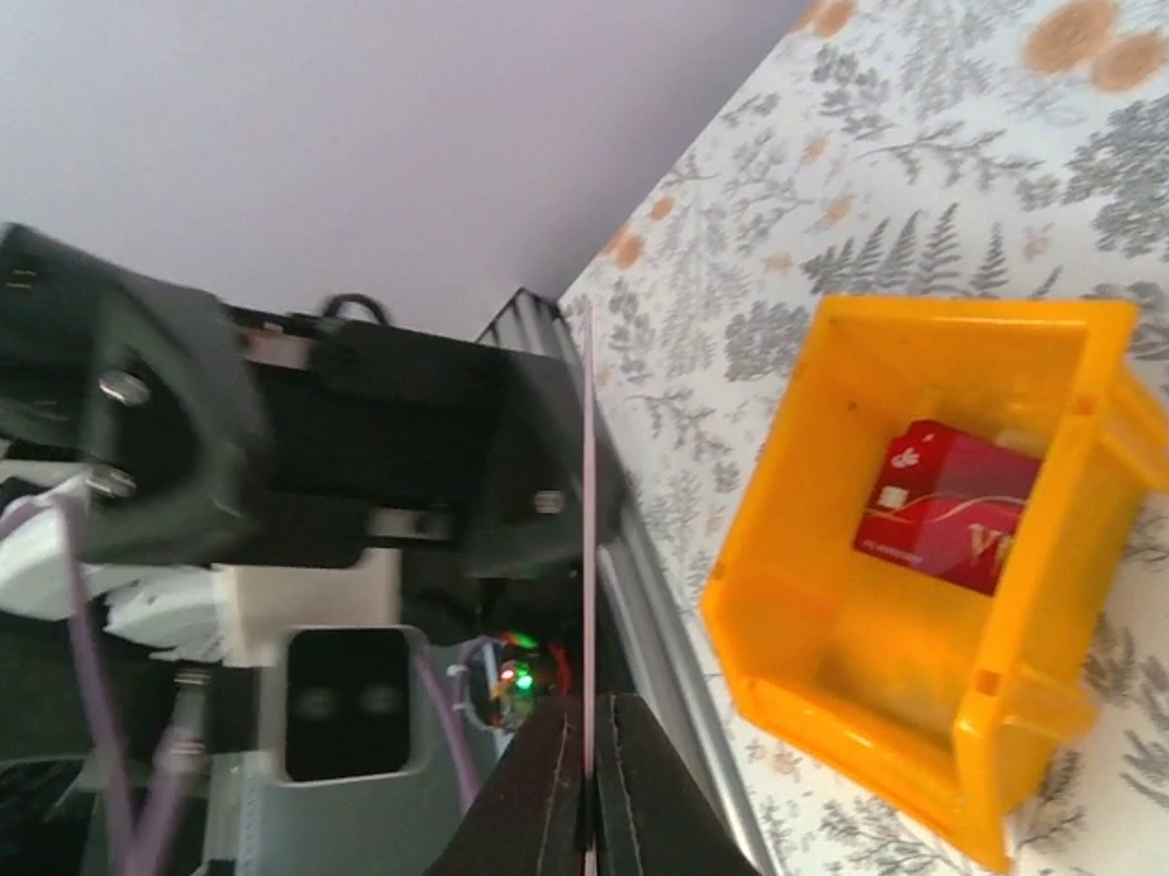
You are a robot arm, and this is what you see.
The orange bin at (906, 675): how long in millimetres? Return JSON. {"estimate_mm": 183}
